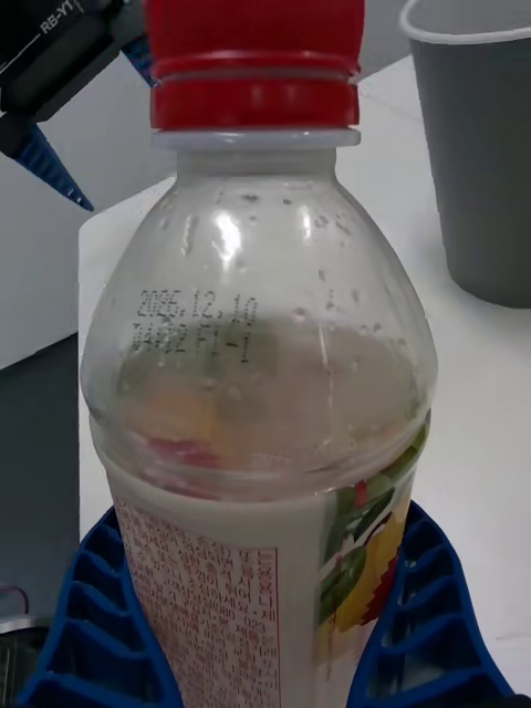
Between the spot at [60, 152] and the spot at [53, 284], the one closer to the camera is the spot at [60, 152].
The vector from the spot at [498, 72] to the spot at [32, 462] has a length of 1.7 m.
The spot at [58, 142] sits 1.3 m from the camera.
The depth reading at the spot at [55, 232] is 1.5 m.
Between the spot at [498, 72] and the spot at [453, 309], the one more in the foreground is the spot at [498, 72].
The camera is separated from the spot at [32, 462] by 1.5 m.
